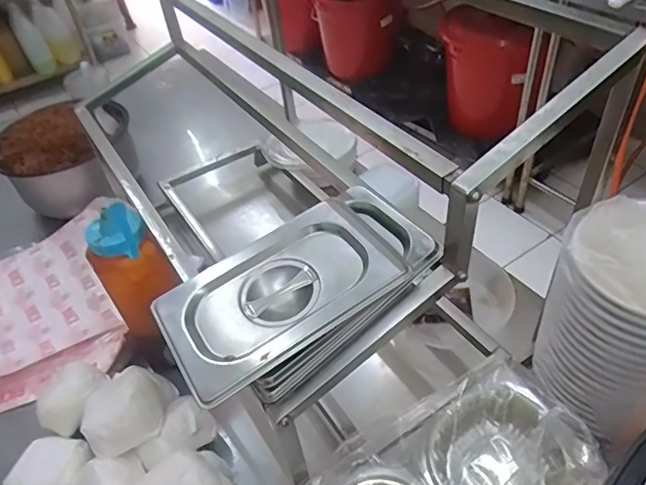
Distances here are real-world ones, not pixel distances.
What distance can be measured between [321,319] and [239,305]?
69 millimetres

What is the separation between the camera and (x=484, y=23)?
179.5 cm

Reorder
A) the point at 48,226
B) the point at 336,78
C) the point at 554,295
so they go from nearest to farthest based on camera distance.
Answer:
the point at 554,295 < the point at 48,226 < the point at 336,78

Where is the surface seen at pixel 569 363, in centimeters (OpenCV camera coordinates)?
(22.0, 10.8, 45.6)

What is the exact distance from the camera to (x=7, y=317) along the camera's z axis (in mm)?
730

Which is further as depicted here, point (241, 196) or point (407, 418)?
point (241, 196)

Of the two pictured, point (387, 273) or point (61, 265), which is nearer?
point (387, 273)

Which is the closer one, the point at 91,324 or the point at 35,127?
the point at 91,324

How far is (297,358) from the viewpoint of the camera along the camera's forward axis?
36.9 cm

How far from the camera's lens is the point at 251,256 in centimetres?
42.2

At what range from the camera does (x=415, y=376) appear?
0.64 m

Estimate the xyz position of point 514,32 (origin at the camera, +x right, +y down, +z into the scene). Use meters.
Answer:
(0.665, -0.731, 1.781)

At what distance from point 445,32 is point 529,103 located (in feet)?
1.41

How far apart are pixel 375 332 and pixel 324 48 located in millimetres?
2273

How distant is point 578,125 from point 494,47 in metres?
0.40

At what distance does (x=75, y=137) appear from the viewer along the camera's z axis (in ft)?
2.66

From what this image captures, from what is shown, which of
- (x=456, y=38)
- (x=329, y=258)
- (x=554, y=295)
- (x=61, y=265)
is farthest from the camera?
(x=456, y=38)

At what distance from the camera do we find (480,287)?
70.5 cm

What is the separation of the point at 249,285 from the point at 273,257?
3.2cm

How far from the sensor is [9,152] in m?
0.84

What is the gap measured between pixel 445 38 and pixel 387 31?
558 mm

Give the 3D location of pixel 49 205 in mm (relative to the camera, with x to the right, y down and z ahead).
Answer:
(-470, -64, 880)

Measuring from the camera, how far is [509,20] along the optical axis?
1.75m
